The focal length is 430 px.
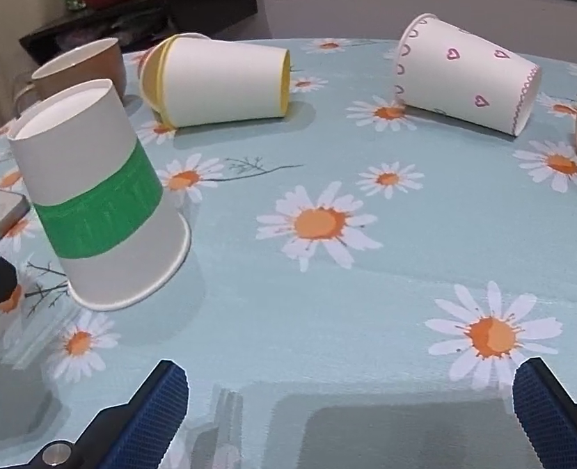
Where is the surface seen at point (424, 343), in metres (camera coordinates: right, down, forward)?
(0.051, 0.041, 0.153)

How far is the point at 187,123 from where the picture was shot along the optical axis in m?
0.315

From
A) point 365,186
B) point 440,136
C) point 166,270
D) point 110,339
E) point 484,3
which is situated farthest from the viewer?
point 484,3

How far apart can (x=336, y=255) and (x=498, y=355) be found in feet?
0.282

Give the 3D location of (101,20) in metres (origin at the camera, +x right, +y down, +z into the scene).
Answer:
(-0.489, -0.538, 0.919)

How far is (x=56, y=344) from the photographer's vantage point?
0.180 meters

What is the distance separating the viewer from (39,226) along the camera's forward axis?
262mm

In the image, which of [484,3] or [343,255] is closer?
[343,255]

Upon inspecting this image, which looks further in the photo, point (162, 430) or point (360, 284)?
point (360, 284)

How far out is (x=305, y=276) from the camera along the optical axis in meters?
0.190

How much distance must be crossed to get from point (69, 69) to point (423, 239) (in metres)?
0.347

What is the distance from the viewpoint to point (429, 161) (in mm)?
247

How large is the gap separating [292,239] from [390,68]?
9.95 inches

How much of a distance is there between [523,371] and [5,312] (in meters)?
0.248

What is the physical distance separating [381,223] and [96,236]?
0.442 feet

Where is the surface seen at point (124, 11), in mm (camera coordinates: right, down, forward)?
(-403, -523, 864)

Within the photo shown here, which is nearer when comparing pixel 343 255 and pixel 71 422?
pixel 71 422

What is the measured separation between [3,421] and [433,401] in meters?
0.184

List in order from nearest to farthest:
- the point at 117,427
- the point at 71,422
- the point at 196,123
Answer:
the point at 117,427, the point at 71,422, the point at 196,123

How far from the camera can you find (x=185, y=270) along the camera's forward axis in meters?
0.205

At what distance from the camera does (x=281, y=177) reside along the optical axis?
25.4 centimetres

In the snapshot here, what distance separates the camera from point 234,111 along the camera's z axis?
0.305m

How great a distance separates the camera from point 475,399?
13.1cm
